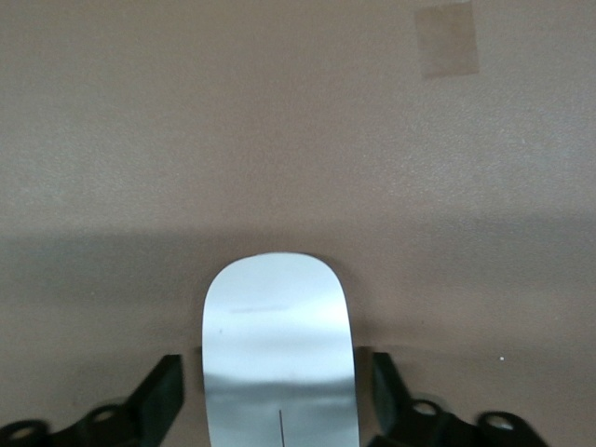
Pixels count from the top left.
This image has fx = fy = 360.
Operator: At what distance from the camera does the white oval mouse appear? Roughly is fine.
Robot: 14 centimeters.
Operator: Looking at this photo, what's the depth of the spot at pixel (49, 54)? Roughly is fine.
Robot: 15 centimeters.
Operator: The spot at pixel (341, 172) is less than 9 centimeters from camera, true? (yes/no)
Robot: No.
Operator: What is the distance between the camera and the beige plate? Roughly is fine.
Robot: No beige plate visible.
